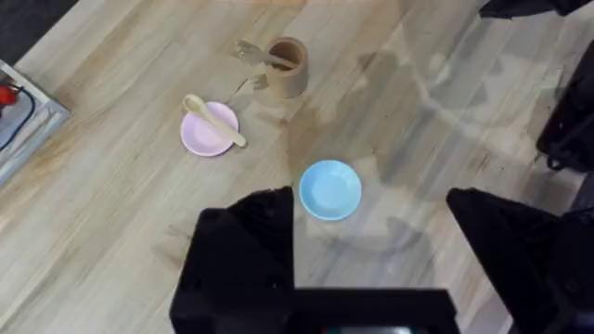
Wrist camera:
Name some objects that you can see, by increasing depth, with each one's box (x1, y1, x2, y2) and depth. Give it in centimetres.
- light blue plate: [299, 161, 362, 221]; 43.6 cm
- brown wooden cup: [266, 37, 308, 98]; 44.2 cm
- pink plate: [181, 102, 239, 157]; 46.7 cm
- wooden spoon: [183, 95, 247, 148]; 46.8 cm

